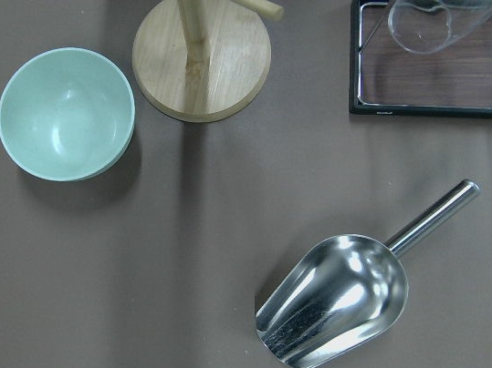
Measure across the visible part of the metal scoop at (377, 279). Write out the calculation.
Actual span: about 8.2 cm
Edge pixels: (355, 235), (397, 317)
Apparent span = sqrt((397 - 355)^2 + (317 - 235)^2) = 92 px
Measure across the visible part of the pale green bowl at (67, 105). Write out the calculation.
Actual span: about 13.1 cm
Edge pixels: (66, 48), (66, 180)
Apparent span = 180 - 48 = 132 px
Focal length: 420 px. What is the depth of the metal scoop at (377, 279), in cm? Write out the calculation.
Distance = focal length * actual span / apparent span = 420 * 8.2 / 92 = 37.4 cm
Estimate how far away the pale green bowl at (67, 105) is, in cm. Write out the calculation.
Distance = focal length * actual span / apparent span = 420 * 13.1 / 132 = 41.7 cm
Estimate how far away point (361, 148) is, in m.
0.441
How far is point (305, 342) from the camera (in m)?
0.404
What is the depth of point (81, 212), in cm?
45.1
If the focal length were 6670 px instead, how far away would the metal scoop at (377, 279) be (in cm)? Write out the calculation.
Distance = focal length * actual span / apparent span = 6670 * 8.2 / 92 = 594.5 cm
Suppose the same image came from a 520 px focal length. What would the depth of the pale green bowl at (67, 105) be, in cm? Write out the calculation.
Distance = focal length * actual span / apparent span = 520 * 13.1 / 132 = 51.6 cm
